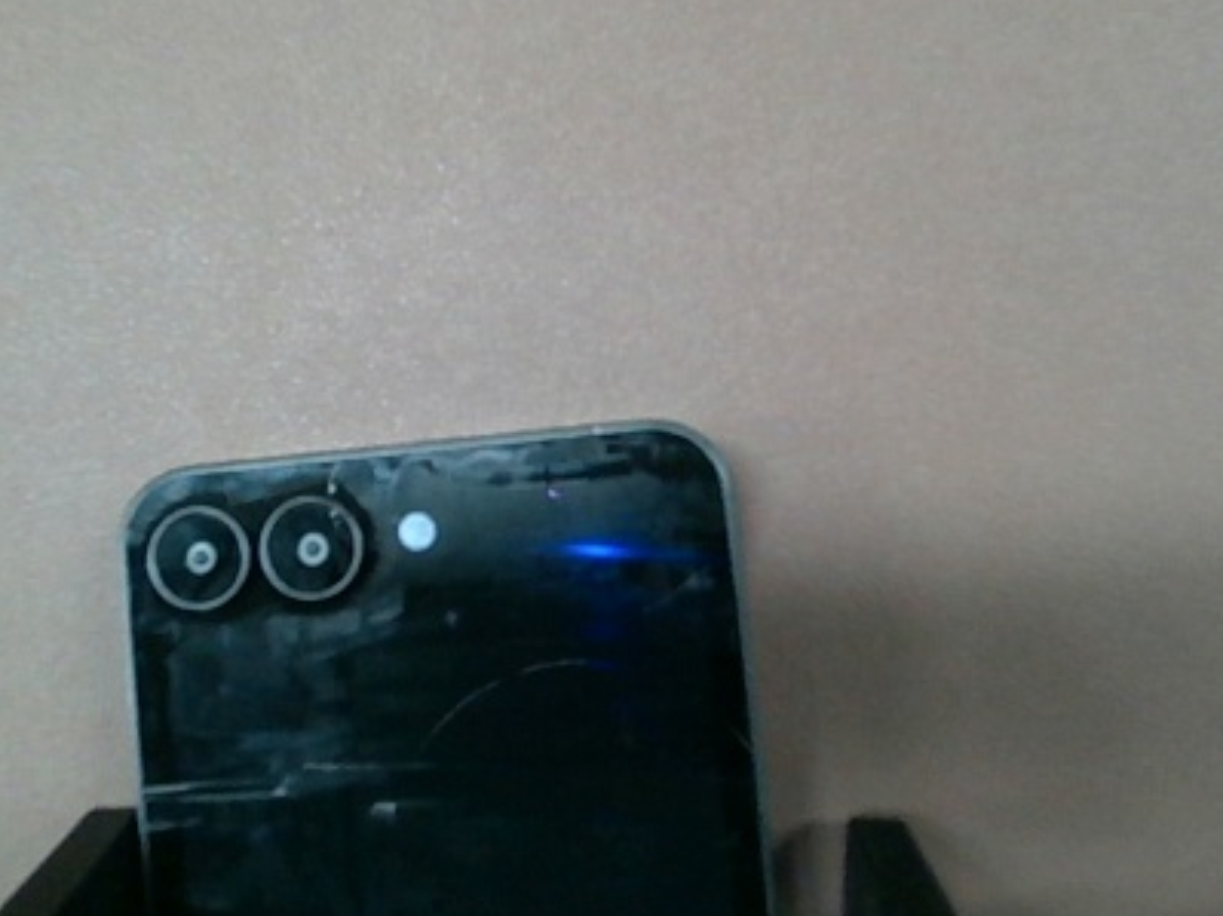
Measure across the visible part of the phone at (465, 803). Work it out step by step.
Physical size ≈ 7.1 cm
Edges: (146, 832), (757, 778)
Size in the image = √((757 - 146)² + (832 - 778)²) = 613 px
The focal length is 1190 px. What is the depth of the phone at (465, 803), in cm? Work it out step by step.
Depth = focal length × physical size / size in the image = 1190 × 7.1 / 613 = 13.8 cm
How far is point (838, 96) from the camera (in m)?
0.15
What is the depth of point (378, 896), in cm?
13.6
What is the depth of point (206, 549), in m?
0.14
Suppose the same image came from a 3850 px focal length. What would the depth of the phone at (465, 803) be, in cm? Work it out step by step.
Depth = focal length × physical size / size in the image = 3850 × 7.1 / 613 = 44.6 cm
